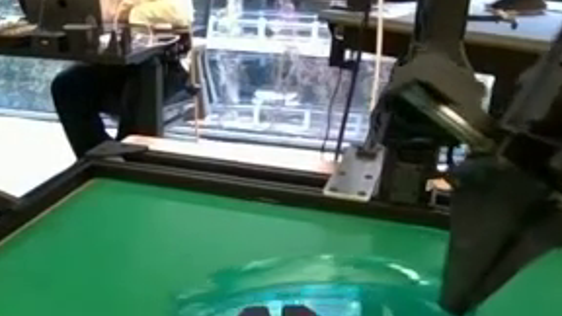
Taking depth into account, what's the distance between point (x=287, y=28) and point (x=79, y=14)? Tell me briefly.
About 1.34 meters apart.
How much distance lies between point (x=67, y=276) and point (x=291, y=51), point to point? Tell me briefly.
approx 2.96 meters
How much distance separates the camera from point (x=291, y=51)? Tell me briefly.
Estimated at 3.41 meters.
whats closer to the camera point (x=67, y=276) or point (x=287, y=28)
Tell me briefly.
Point (x=67, y=276), I think.
